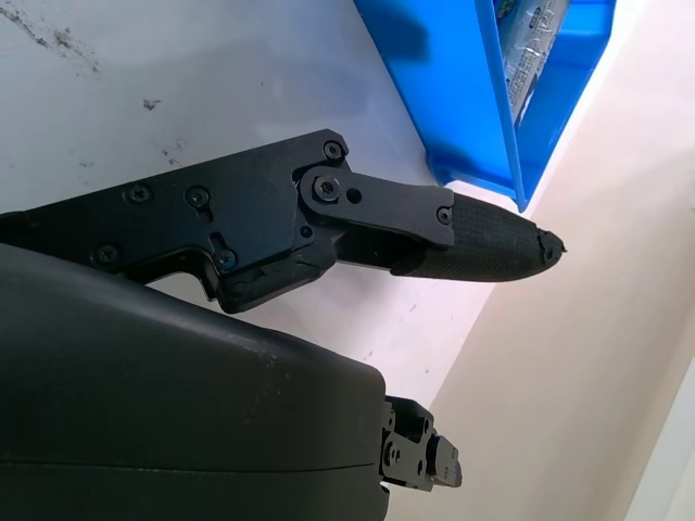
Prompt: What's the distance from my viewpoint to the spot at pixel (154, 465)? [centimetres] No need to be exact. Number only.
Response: 6

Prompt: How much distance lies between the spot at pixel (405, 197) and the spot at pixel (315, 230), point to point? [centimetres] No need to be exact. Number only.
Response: 2

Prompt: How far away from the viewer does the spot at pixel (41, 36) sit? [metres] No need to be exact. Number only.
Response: 0.12

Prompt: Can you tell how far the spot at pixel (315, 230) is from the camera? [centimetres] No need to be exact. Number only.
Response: 8

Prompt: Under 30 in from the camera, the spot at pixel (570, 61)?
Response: Yes

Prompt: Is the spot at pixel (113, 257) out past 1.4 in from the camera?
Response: Yes

